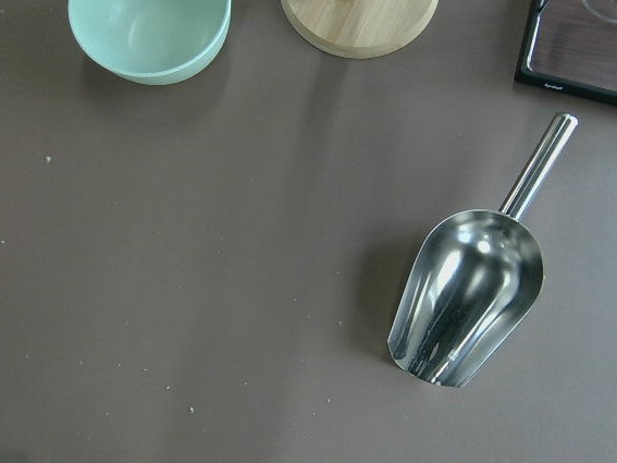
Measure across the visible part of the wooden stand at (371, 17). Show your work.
True size ≈ 13.1 cm
Endpoints: (287, 17), (430, 17)
Apparent size = 430 - 287 = 143 px
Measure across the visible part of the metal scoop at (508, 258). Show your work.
True size ≈ 8.4 cm
Endpoints: (454, 216), (541, 284)
Apparent size = √((541 - 454)² + (284 - 216)²) = 110 px
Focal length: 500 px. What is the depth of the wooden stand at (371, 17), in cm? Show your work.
Depth = focal length · true size / apparent size = 500 · 13.1 / 143 = 45.8 cm
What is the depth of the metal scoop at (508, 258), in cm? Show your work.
Depth = focal length · true size / apparent size = 500 · 8.4 / 110 = 38.2 cm
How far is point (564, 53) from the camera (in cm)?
45.5
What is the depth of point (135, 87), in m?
0.46
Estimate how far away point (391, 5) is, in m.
0.46
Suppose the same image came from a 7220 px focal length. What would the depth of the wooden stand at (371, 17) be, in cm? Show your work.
Depth = focal length · true size / apparent size = 7220 · 13.1 / 143 = 661.4 cm
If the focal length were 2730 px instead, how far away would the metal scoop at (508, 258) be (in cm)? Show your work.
Depth = focal length · true size / apparent size = 2730 · 8.4 / 110 = 208.5 cm
